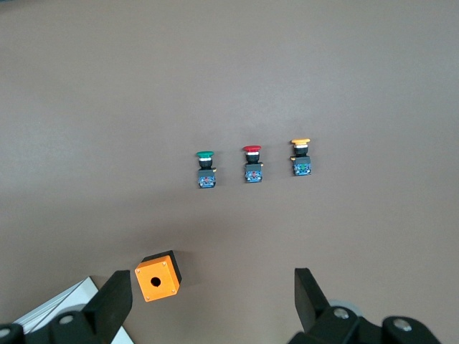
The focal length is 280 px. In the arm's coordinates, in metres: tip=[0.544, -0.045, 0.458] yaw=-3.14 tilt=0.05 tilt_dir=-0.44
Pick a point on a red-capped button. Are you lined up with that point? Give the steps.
Red-capped button: pixel (249, 148)
Going straight down, the gripper lands at: (233, 180)
Gap right in the picture: about 0.034 m
Gap up in the picture: about 0.071 m
Picture right, in the arm's axes = (cos(yaw), sin(yaw)) = (cos(-3.14), sin(-3.14)) = (-1.000, -0.002)
Picture up, in the arm's axes = (-sin(yaw), cos(yaw)) = (0.002, -1.000)
Move = gap right * picture right + gap up * picture up = 0.034 * (-1.000, -0.002) + 0.071 * (0.002, -1.000) = (-0.034, -0.071) m
Goal = tip + move = (0.544, -0.045) + (-0.034, -0.071) = (0.510, -0.116) m
Length of the move = sqrt((-0.034)^2 + (-0.071)^2) = 0.079 m
Lined up (within 0.02 m)? 0.079 >= 0.02, so no
